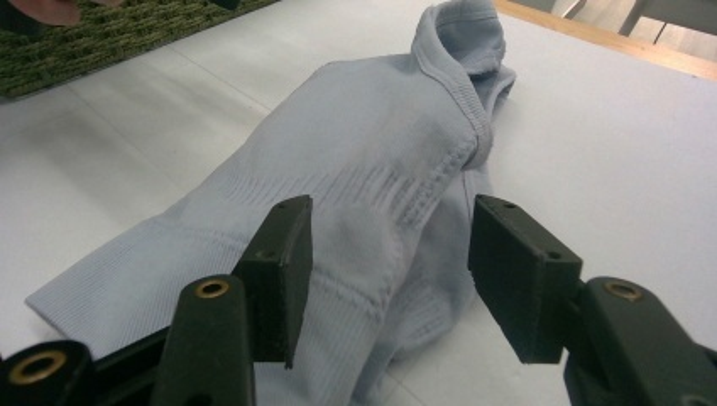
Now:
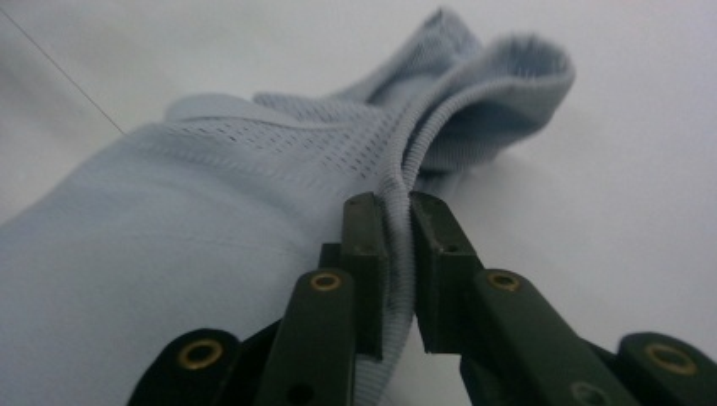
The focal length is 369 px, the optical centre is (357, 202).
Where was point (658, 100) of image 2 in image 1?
[616, 108]
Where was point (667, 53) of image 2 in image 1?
[616, 86]
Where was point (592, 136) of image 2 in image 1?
[581, 125]
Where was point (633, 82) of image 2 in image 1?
[599, 99]
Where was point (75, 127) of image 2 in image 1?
[248, 116]
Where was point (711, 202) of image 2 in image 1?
[657, 157]
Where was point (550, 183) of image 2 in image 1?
[560, 147]
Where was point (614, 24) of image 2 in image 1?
[582, 71]
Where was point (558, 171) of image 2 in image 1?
[564, 141]
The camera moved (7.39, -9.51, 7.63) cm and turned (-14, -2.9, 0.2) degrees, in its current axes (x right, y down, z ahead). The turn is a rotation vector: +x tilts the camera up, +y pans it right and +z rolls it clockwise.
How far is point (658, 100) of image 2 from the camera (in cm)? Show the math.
Match in image 1: (616, 108)
Lens distortion: small
With the camera's turn undone = (616, 108) rotated by (14, 2.9, -0.2) degrees = (674, -4)
Shift in y = -4 - 100 = -104 px
Pixels from centre = -4 - 202 = -206 px
Depth = (focal length · move down - pixels from centre · move ahead) / shift = (369 · (-9.51) - (-206) · 7.63) / (-104) = (-3509.19 - (-1571.78)) / (-104) = -1937.41 / (-104) = 18.6 cm
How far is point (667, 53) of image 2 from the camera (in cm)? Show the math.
Match in image 1: (616, 86)
Lens distortion: small
With the camera's turn undone = (616, 86) rotated by (14, 2.9, -0.2) degrees = (679, -33)
Shift in y = -33 - 53 = -86 px
Pixels from centre = -33 - 202 = -235 px
Depth = (focal length · move down - pixels from centre · move ahead) / shift = (369 · (-9.51) - (-235) · 7.63) / (-86) = (-3509.19 - (-1793.05)) / (-86) = -1716.14 / (-86) = 20.0 cm
